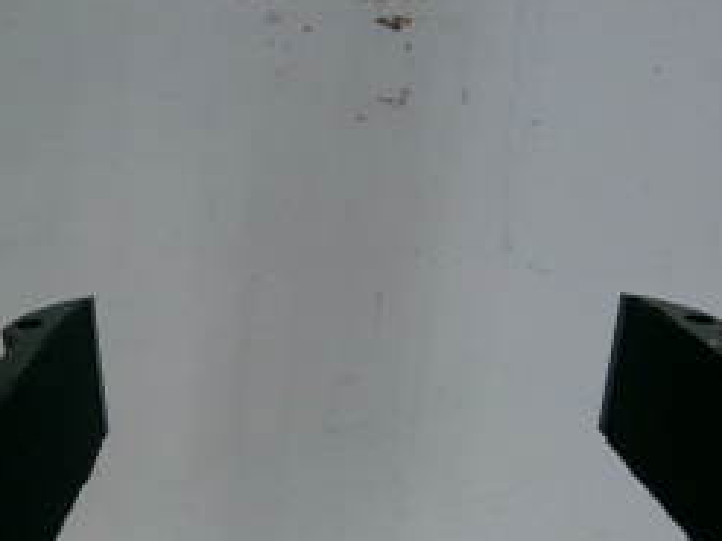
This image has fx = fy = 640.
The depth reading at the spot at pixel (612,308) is 35.9 cm.
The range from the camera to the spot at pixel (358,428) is 32.6 cm.
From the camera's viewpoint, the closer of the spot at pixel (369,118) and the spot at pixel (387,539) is the spot at pixel (369,118).
